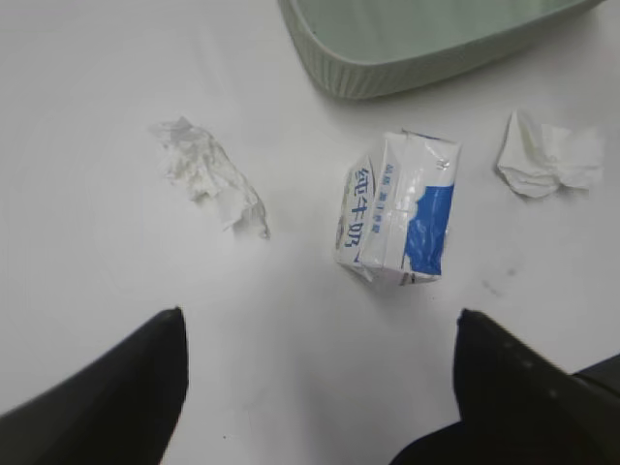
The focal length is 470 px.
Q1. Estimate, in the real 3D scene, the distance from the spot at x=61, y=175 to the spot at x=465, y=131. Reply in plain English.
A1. Roughly 0.273 m.

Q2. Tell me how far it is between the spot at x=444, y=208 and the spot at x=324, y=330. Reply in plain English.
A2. It's about 0.135 m.

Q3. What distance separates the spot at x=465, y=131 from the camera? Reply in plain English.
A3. The depth is 0.332 m.

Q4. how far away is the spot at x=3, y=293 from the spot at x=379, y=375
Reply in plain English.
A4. The distance is about 0.246 m.

